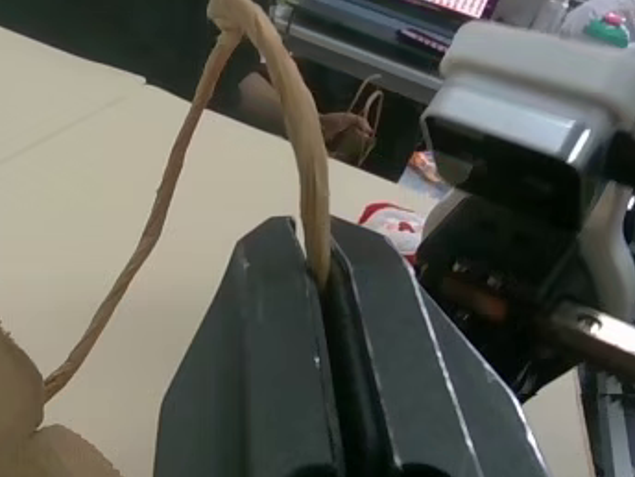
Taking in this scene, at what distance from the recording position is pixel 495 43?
0.619 feet

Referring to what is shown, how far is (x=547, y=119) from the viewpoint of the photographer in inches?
7.19

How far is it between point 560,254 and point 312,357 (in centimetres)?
15.6

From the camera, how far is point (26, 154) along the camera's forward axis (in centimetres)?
53.3

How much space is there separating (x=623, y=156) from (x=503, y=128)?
0.035m

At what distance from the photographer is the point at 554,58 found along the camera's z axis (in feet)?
0.608

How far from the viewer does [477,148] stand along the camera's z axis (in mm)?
189

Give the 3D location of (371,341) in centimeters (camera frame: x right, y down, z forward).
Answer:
(0.5, 0.9, 6.8)

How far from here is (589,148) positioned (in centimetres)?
18.2

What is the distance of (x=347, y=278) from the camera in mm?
76

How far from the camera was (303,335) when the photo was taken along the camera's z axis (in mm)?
67

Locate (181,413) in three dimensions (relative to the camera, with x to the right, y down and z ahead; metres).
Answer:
(-0.012, 0.015, 0.064)

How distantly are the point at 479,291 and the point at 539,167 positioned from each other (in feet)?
0.140

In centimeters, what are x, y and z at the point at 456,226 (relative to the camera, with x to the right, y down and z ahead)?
(3.9, -0.4, 21.6)

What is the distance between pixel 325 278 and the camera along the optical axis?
7.8cm
